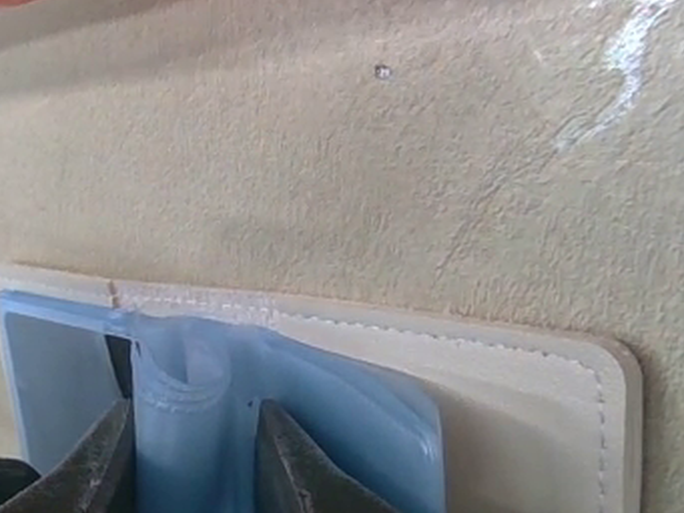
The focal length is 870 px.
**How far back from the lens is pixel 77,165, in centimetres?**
17.8 cm

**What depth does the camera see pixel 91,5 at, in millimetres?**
164 mm

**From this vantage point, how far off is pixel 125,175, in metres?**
0.168 m

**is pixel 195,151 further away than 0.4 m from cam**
no

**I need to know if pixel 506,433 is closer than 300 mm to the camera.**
yes

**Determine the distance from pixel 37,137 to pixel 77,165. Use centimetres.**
1.6 cm

